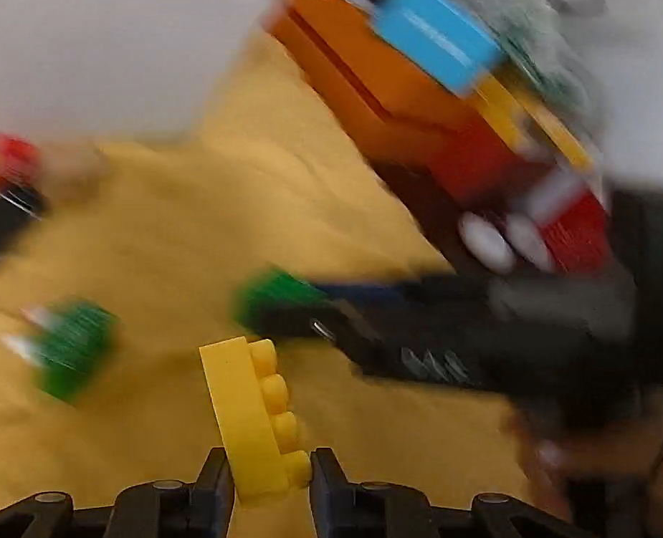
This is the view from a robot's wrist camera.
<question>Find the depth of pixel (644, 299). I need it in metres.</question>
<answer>0.166 meters</answer>
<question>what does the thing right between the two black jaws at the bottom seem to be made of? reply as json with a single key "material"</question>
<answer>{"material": "plastic"}</answer>
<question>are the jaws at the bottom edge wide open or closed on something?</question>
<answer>closed on something</answer>
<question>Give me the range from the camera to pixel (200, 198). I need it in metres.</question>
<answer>0.311 meters</answer>
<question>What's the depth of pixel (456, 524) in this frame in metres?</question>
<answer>0.089 meters</answer>
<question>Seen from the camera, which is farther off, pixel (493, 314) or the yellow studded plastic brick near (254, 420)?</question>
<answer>pixel (493, 314)</answer>
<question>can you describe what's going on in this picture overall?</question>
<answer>a gripper at the bottom is holding a yellow studded brick over a rumpled yellow-orange cloth. a second black gripper reaches in from the right with something green at its tip, and a hand is partly visible near it. the background is blurry, with another green object on the left and a pile of orange, blue and red items at the top right.</answer>
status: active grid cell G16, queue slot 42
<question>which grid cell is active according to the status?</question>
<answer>G16</answer>
